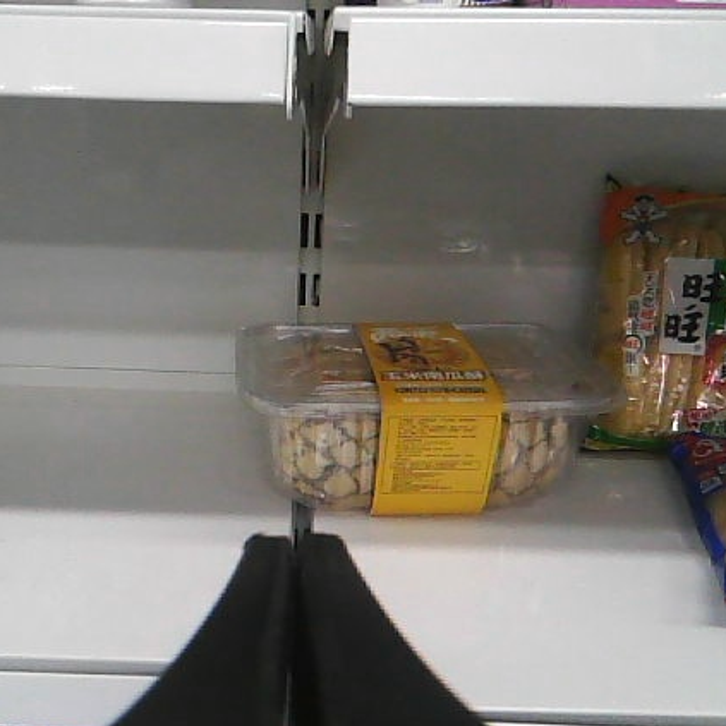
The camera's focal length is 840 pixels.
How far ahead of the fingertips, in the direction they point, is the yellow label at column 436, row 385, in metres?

0.383 m

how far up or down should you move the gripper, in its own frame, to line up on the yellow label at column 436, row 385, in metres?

down by 0.115 m

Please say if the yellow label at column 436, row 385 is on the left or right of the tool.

right

